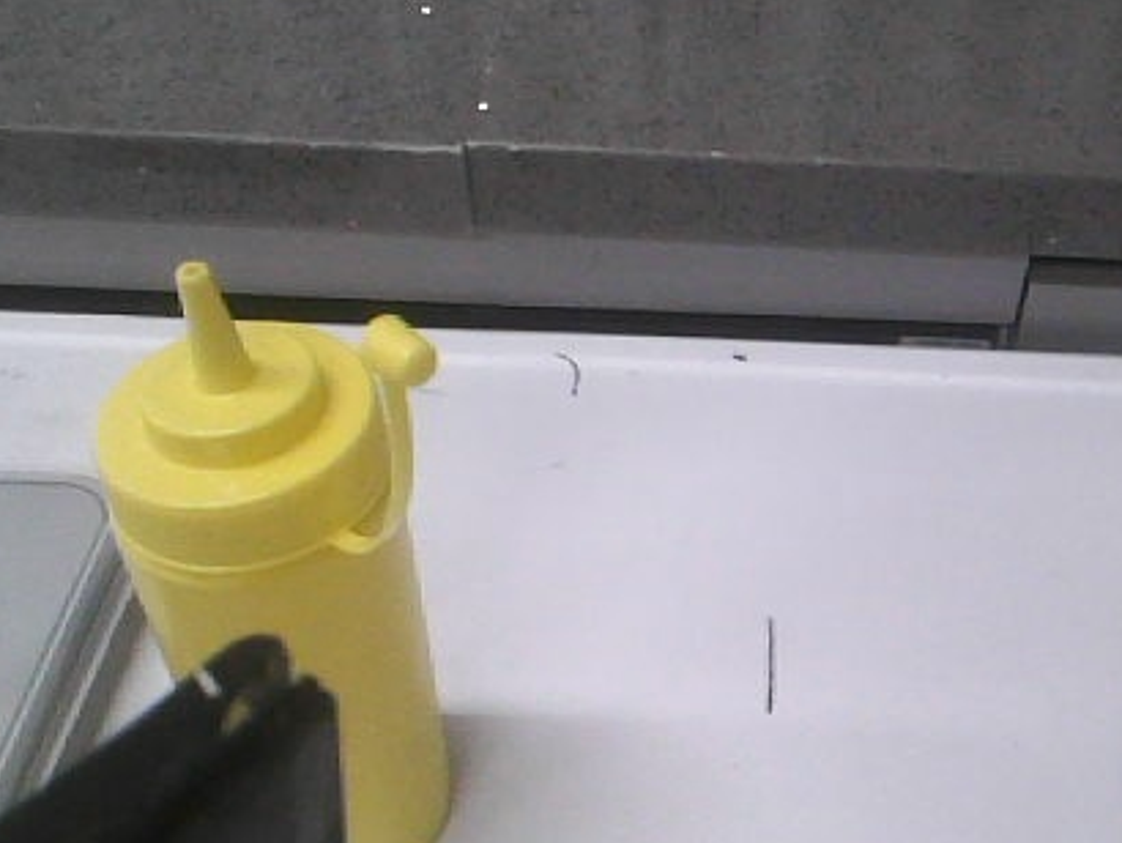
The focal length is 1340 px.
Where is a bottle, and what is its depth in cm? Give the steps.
Pixel: (280, 565)
Edges: (134, 585), (413, 574)
Span in the image = sqrt((413 - 134)^2 + (585 - 574)^2) = 279 px
True span: about 6.1 cm
Depth = focal length * true span / span in the image = 1340 * 6.1 / 279 = 29.3 cm
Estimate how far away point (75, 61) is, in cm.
54.3
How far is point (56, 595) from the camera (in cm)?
41.0
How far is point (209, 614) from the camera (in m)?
0.290
